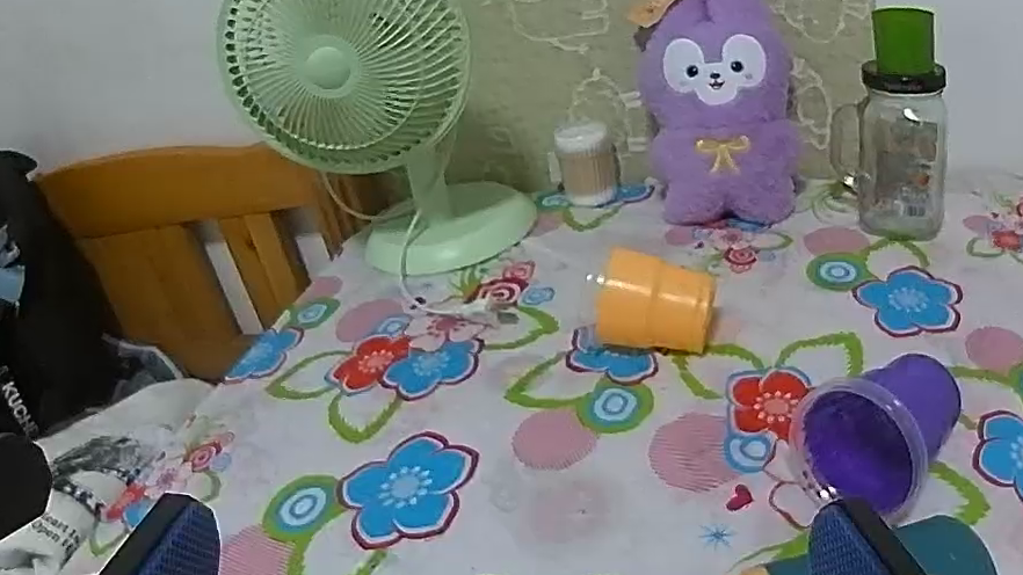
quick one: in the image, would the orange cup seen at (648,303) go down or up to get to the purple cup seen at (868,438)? Down
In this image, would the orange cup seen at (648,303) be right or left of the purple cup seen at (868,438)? Left
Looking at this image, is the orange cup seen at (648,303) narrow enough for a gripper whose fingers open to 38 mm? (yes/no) No
